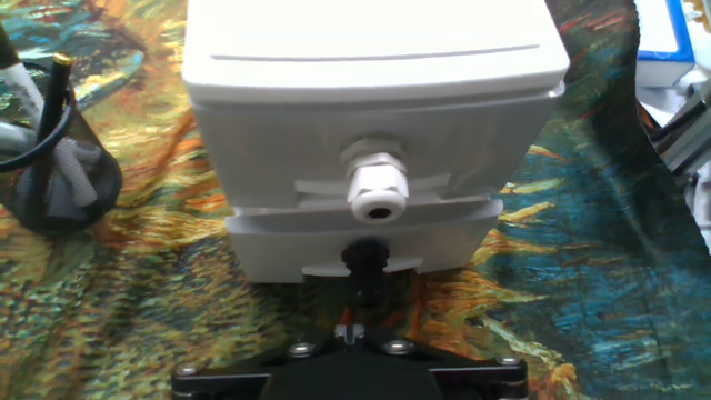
> Work out how far pixel column 629, row 137 is from the camera's viewpoint.
40.8 cm
> Tell me how far into the scene pixel column 337, row 175 sits, measured from the camera.
25.3 cm
> Tell me the distance from the viewpoint to pixel column 479, row 185.
28.3 cm
> Taking depth into account, what's the distance between pixel column 629, row 137 and pixel column 337, row 175?
27.9 cm
> Please estimate how far pixel column 636, row 171 lies from pixel column 527, row 323.
15.7 cm
